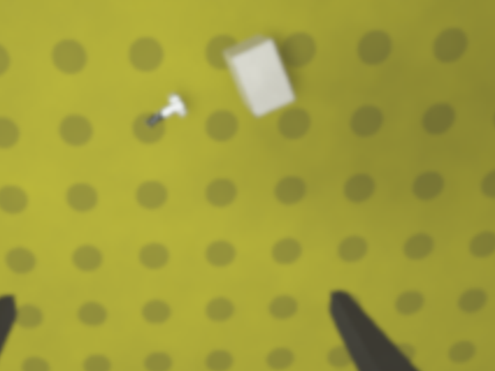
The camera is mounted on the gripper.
> Relative to the camera, is the surface at x=380, y=51 farther off than the block located at x=259, y=75? True or false?
True.
> I'd like to know which is nearer the camera: the bolt located at x=168, y=112 or the surface at x=465, y=163.
bolt located at x=168, y=112
> Please report the distance between the lens and the surface at x=75, y=177. Measure in inches. Digits only.
14
> Which is nearest the camera out of the surface at x=233, y=133 and the surface at x=398, y=291?
surface at x=233, y=133
> Quick check: how far is the surface at x=380, y=51 from the bolt located at x=168, y=112? Measure in inches. Digits only.
7
> At what distance from the camera does the surface at x=210, y=321 appear? Measure in inches. Digits only.
18
> From the camera, how far is the surface at x=305, y=260? Measure in inches. Digits only.
17
